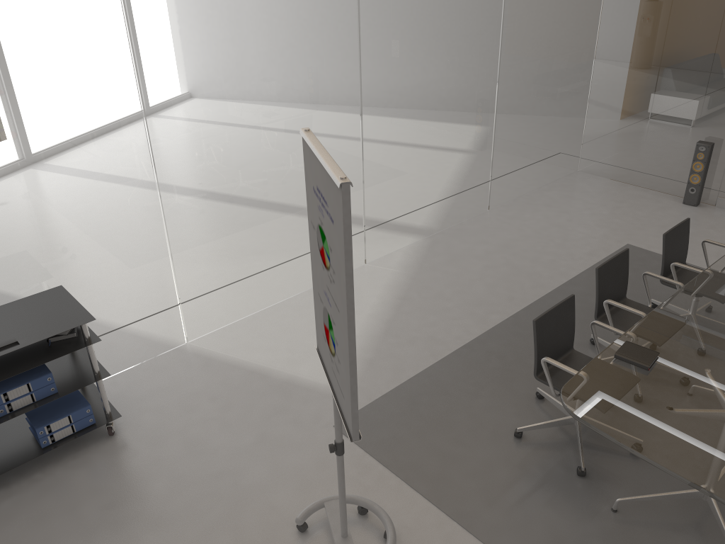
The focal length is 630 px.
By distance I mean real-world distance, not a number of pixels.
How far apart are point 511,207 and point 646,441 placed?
4.59 m

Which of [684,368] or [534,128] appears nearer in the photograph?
[684,368]

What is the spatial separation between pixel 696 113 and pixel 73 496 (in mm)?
6897

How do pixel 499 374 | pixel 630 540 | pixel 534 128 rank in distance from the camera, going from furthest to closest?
pixel 534 128
pixel 499 374
pixel 630 540

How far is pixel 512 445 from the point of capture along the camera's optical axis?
12.5 ft

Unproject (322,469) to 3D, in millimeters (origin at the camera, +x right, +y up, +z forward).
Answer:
(-235, -1161, 3696)

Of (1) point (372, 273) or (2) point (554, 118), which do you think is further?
(2) point (554, 118)

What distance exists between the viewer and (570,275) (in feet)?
18.7

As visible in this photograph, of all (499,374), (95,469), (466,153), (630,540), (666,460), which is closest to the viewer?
(666,460)

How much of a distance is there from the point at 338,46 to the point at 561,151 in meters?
3.85

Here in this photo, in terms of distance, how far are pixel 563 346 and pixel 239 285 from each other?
2544 millimetres

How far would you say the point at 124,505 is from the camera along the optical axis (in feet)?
11.5

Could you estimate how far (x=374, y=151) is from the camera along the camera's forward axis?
5.56 m

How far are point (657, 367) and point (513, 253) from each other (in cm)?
290

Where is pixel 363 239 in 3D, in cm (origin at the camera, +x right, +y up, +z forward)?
(1, 31, 584)

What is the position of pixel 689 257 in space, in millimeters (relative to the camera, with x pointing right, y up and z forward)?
(3101, 137, 5946)

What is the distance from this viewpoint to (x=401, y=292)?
5.50m

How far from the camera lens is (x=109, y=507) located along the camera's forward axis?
3.49 metres

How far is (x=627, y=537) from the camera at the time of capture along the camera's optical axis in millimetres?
3222

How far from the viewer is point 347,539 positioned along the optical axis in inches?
123

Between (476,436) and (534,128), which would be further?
(534,128)

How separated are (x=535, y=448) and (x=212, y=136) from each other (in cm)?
299

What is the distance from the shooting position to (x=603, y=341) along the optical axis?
4.60 meters
